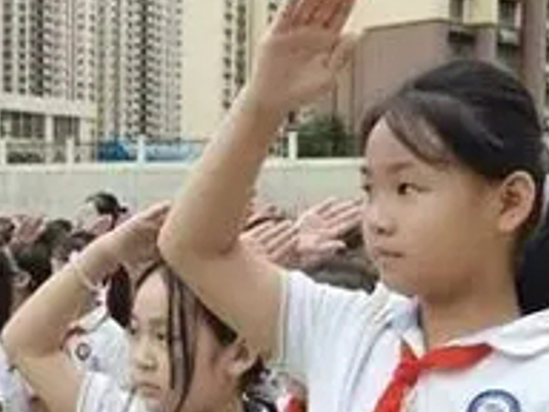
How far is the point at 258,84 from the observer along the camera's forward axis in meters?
1.72

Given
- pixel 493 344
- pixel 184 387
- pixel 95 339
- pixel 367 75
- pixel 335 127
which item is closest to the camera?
pixel 493 344

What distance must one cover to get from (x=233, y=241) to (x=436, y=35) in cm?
5066

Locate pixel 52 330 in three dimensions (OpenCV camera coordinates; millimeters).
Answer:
(-352, 197, 2461)

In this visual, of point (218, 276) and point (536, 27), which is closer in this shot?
point (218, 276)

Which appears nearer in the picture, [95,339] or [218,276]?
[218,276]

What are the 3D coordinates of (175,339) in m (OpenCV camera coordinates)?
(-0.15, 0.20, 2.30)

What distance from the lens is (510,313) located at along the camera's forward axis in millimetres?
1671

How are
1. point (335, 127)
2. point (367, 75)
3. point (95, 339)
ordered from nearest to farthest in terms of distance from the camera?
point (95, 339), point (335, 127), point (367, 75)

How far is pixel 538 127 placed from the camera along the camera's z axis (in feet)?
5.52

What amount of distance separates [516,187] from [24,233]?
5.56m

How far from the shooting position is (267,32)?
1737mm

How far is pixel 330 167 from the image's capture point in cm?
3457

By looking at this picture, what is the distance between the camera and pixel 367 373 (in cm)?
171

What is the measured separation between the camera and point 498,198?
1638 millimetres

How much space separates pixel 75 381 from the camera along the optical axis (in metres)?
2.51

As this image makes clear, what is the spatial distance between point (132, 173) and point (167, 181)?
1.78 meters

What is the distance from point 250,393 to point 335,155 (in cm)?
3527

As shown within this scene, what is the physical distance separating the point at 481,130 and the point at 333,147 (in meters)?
37.2

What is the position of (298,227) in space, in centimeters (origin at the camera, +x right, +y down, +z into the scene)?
(4, 3, 241)

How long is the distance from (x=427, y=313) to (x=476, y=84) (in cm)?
25

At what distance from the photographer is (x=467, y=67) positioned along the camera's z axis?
5.56 ft

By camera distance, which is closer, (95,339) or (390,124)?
(390,124)
